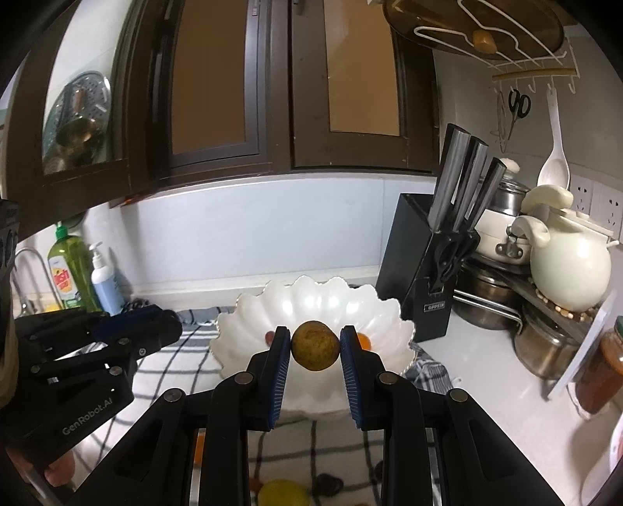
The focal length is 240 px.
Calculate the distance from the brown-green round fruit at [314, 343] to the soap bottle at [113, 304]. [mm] Roughly 523 millimeters.
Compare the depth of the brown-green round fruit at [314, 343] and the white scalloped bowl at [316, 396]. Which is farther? The white scalloped bowl.
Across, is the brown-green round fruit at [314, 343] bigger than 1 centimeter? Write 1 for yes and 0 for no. 1
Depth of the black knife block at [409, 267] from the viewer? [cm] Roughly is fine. Roughly 34 centimeters.
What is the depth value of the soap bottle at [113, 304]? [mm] Roughly 386 millimeters.
